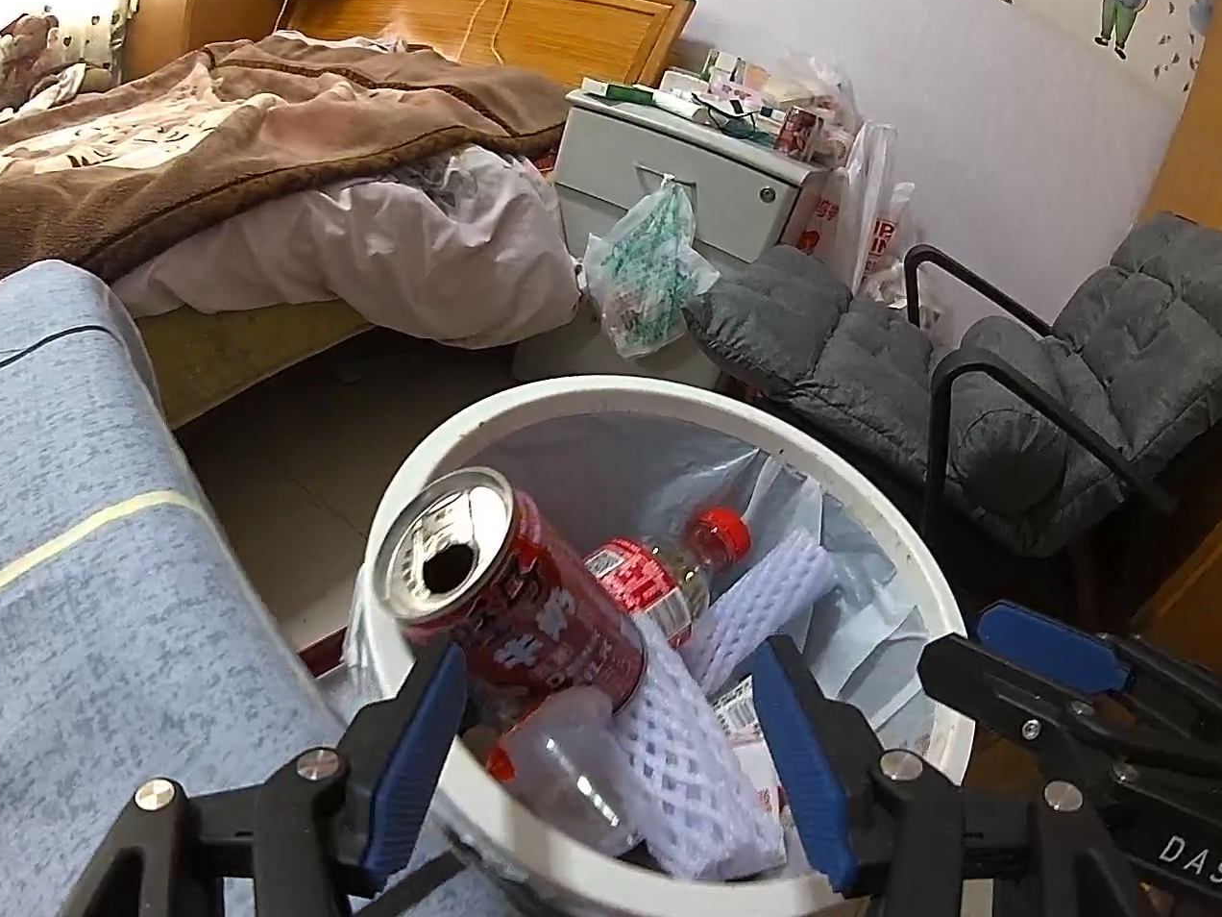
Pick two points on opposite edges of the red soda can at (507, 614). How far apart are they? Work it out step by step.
Actual size ≈ 7.1 cm
Endpoints: (413, 501), (568, 687)
Size in pixels = √((568 - 413)² + (687 - 501)²) = 242 px
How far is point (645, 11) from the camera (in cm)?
95.9
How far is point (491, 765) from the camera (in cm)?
15.4
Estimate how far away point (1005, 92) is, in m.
0.777
